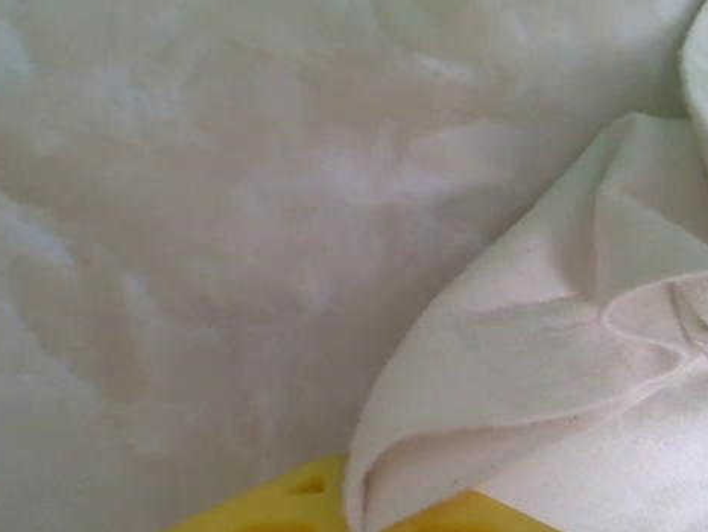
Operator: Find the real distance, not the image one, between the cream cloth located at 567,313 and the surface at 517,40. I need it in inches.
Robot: It's about 2.4 in.
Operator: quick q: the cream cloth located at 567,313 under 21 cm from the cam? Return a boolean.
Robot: true
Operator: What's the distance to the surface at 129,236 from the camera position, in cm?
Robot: 10.6 cm.
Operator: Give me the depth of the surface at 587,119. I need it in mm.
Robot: Around 135 mm.
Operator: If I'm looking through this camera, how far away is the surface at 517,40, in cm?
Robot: It's about 13.3 cm away.
